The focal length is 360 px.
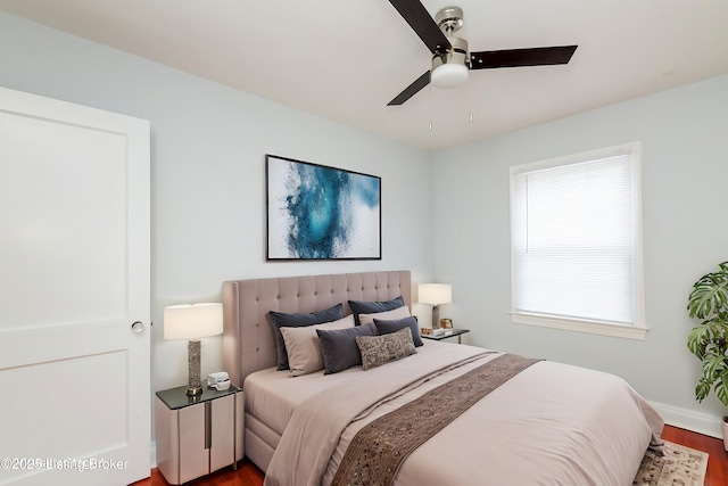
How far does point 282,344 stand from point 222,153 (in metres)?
1.54

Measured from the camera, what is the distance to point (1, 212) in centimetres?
187

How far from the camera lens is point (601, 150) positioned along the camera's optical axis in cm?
329

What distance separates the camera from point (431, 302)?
157 inches

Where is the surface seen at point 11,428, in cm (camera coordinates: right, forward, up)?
(-180, 185, -95)

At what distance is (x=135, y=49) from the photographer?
7.66 feet

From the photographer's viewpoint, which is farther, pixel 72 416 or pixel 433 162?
pixel 433 162

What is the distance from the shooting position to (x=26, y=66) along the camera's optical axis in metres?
2.05

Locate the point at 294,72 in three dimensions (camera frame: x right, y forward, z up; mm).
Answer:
(-503, 2602, 1226)

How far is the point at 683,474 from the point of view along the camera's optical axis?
222 cm

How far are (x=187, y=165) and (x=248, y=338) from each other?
1343 mm

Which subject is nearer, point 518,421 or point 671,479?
point 518,421

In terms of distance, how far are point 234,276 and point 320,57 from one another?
1.72 m

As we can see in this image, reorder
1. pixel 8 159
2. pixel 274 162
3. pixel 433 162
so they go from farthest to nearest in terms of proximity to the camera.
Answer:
pixel 433 162
pixel 274 162
pixel 8 159

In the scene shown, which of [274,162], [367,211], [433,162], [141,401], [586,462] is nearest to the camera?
[586,462]

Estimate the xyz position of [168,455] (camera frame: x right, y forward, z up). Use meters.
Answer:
(-1.17, 2.17, -1.28)

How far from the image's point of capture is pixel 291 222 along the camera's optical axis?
3174 mm

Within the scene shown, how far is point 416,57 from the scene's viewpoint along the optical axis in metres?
2.39

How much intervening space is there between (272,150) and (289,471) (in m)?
2.35

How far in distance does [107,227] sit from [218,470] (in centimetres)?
171

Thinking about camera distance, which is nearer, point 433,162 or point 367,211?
point 367,211

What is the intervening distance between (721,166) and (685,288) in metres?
0.96

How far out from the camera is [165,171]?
253cm
